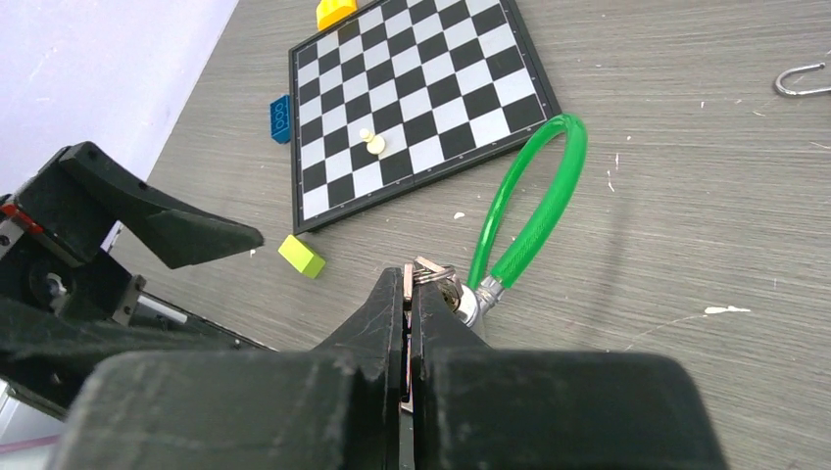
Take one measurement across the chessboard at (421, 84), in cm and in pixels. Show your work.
Physical size ≈ 31.2 cm
Edge pixels: (292, 137), (530, 41)
Apparent size = √((530 − 292)² + (137 − 41)²) = 257 px
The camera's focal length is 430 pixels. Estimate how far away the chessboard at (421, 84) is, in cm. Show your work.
Depth = focal length × physical size ÷ apparent size = 430 × 31.2 ÷ 257 = 52.2 cm
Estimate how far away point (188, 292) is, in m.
0.568
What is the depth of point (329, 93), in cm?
55.2
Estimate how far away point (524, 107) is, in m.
0.417
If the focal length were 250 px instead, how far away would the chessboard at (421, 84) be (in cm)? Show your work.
Depth = focal length × physical size ÷ apparent size = 250 × 31.2 ÷ 257 = 30.4 cm
